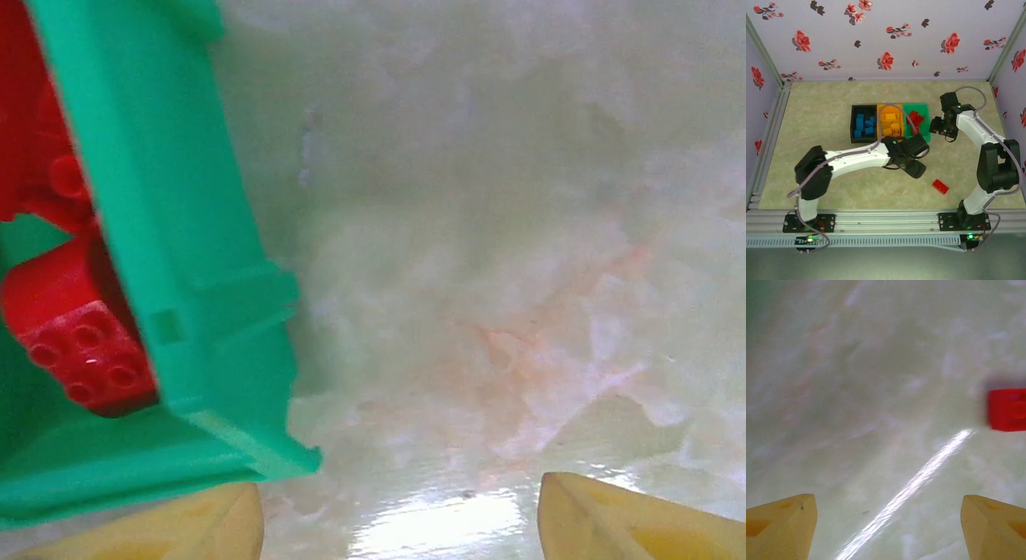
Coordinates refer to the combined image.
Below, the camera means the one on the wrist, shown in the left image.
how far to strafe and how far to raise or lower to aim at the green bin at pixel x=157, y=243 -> 4.8 cm left, 4.2 cm up.
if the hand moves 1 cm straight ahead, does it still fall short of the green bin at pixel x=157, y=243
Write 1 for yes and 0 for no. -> 1
